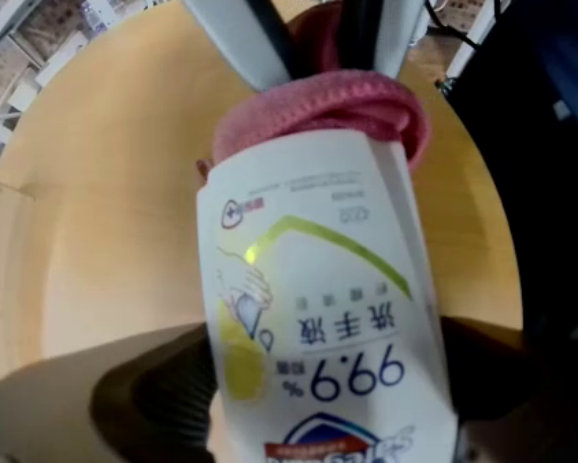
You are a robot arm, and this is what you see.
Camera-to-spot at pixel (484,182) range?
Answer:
10.5 centimeters
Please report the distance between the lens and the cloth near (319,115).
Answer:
5.2 centimeters
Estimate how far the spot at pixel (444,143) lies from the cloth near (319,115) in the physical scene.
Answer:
12.2 centimeters
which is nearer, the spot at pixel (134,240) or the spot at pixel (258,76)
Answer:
the spot at pixel (258,76)
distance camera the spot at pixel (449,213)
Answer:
10.5 centimeters
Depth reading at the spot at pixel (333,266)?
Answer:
7.0 centimeters
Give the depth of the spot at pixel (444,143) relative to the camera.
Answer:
11.3 centimeters
